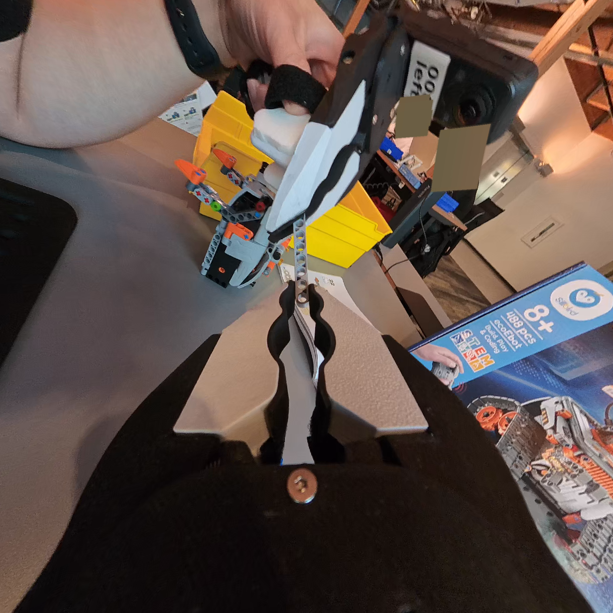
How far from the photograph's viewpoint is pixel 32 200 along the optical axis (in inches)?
8.05

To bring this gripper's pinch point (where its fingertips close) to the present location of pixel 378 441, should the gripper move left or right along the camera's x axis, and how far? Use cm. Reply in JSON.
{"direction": "right", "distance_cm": 1.9}

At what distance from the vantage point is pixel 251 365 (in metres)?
0.082

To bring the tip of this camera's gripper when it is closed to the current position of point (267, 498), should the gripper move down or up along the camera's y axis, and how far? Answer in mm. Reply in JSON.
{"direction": "down", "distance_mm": 49}

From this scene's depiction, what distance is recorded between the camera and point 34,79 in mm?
206

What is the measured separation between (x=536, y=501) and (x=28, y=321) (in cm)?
43.2

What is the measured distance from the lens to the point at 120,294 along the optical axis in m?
0.215

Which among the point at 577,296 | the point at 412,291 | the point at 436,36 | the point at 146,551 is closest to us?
the point at 146,551

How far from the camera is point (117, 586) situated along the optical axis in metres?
0.039

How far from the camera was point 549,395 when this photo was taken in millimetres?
254

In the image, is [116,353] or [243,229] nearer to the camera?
[116,353]

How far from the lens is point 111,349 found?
18.6cm

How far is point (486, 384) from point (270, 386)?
0.993 ft

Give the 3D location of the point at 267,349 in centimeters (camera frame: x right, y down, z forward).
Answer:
(-1.3, 1.5, 8.8)

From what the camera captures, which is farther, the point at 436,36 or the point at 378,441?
the point at 436,36

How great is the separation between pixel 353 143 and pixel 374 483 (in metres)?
0.213

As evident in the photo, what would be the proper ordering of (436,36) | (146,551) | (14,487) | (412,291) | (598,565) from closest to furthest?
(146,551), (14,487), (436,36), (598,565), (412,291)

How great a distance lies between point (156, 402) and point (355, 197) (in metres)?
0.520

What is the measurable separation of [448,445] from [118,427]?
18.7 cm

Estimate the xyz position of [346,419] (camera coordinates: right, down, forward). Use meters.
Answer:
(0.011, 0.030, 0.068)

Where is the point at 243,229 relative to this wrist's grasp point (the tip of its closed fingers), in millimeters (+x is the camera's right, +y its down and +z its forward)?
(-56, -56, 79)

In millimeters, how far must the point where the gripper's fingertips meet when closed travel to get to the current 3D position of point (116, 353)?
148

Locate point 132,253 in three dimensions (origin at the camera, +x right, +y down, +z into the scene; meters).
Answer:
(-0.167, -0.051, 0.248)

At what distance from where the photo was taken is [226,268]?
0.268 meters

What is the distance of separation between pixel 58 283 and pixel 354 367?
23.5 centimetres

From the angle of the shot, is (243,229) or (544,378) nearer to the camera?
(243,229)

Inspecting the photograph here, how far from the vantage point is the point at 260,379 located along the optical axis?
0.078m
